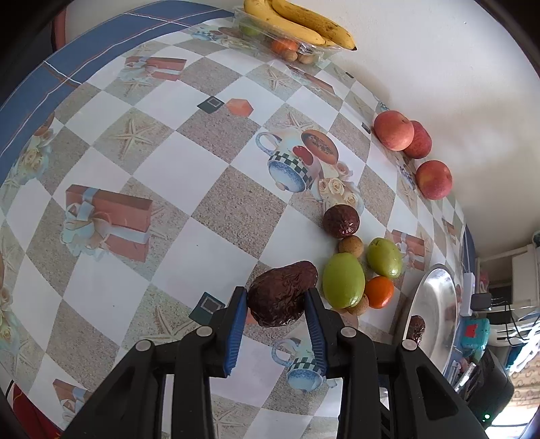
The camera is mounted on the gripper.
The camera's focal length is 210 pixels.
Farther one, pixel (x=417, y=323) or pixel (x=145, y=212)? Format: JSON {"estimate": "pixel (x=417, y=323)"}
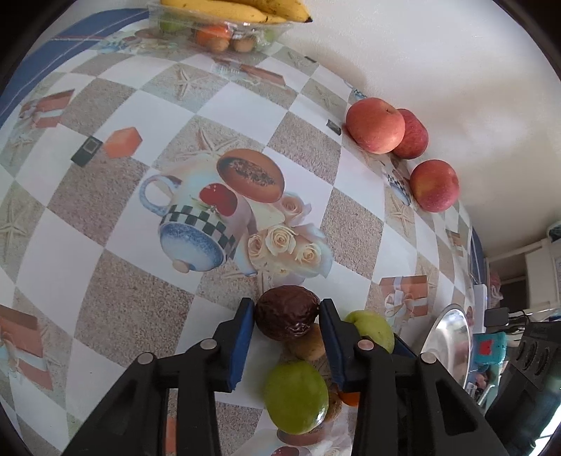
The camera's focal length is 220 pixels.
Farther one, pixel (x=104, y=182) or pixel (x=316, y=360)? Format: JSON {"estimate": "pixel (x=316, y=360)"}
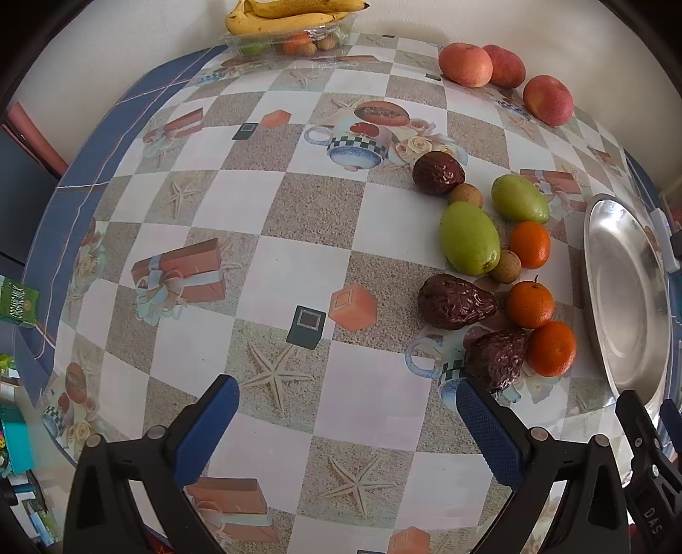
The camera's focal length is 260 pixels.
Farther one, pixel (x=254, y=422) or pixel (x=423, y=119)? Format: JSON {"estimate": "pixel (x=423, y=119)"}
